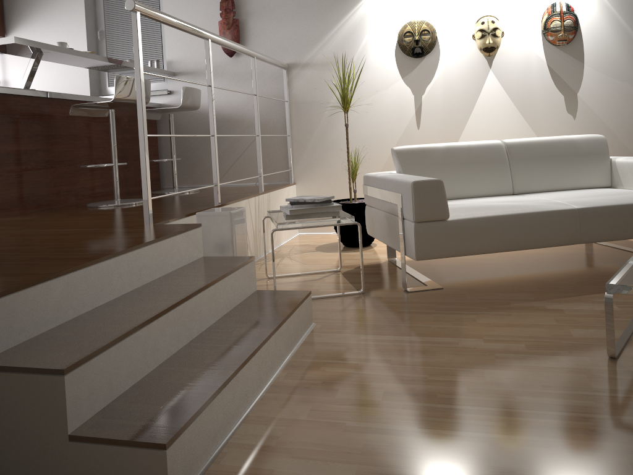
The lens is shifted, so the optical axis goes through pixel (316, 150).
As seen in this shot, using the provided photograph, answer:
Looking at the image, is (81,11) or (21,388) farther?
(81,11)

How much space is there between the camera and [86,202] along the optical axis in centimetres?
396

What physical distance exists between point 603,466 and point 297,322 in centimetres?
115

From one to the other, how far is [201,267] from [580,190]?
2.38m

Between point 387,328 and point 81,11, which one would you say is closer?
point 387,328

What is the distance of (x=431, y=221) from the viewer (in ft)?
8.66

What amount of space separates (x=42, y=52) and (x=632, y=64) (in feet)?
13.7

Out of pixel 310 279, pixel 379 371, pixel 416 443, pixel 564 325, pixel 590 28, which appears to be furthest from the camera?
pixel 590 28

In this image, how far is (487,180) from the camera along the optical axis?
10.9 feet

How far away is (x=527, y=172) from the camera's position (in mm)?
3390

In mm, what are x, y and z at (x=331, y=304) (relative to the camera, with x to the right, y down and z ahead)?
(73, 745, 2625)

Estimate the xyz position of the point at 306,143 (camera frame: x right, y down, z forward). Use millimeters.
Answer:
(-89, -67, 4714)

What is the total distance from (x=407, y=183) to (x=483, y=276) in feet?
2.56

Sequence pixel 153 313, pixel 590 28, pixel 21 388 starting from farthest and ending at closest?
pixel 590 28, pixel 153 313, pixel 21 388

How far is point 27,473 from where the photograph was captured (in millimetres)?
1272

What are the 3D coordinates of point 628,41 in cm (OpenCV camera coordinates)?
(234, -82, 406)

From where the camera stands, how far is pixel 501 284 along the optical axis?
2.80 metres

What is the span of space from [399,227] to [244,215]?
80cm

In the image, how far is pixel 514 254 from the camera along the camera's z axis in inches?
137

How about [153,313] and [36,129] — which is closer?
[153,313]

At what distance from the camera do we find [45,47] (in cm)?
344

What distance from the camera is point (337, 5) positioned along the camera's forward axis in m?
4.61

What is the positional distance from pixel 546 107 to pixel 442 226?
2087 millimetres
